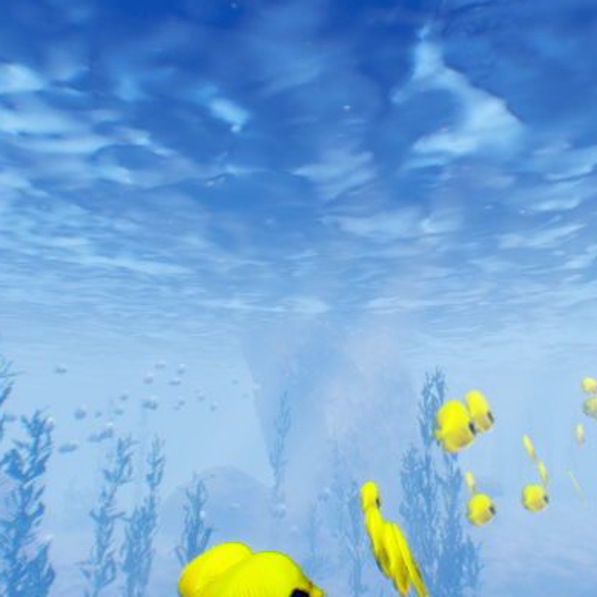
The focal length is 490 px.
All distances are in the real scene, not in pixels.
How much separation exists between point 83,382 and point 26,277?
51.2 metres

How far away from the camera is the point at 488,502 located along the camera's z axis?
5.66 meters

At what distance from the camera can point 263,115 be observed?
38.4ft

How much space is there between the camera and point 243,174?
14.4 metres

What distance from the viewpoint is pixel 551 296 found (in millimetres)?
25290

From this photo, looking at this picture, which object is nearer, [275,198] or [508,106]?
[508,106]

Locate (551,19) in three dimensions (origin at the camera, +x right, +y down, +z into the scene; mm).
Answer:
(4557, -5030, 8266)

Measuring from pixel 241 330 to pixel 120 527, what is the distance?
14.5 metres

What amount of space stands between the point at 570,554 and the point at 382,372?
15.4m

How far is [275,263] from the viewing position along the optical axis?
70.9 feet

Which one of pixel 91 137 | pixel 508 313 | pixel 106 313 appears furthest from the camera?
pixel 106 313

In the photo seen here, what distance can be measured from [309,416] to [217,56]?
79.1 feet

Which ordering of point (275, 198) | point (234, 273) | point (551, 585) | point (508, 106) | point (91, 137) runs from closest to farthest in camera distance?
point (508, 106), point (91, 137), point (275, 198), point (551, 585), point (234, 273)

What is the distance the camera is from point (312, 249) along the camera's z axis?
781 inches

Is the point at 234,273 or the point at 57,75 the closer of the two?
the point at 57,75

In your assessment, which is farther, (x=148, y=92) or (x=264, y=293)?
(x=264, y=293)

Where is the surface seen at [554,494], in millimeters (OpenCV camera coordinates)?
(22899, 17584, 40715)

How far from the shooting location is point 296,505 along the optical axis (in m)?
27.1

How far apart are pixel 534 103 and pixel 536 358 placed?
42.3 m

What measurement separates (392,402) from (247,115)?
24.7 meters

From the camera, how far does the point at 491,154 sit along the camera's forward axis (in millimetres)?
12485

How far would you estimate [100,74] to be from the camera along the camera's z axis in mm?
10820

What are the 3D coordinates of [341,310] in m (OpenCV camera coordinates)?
(2.72, 0.75, 29.50)
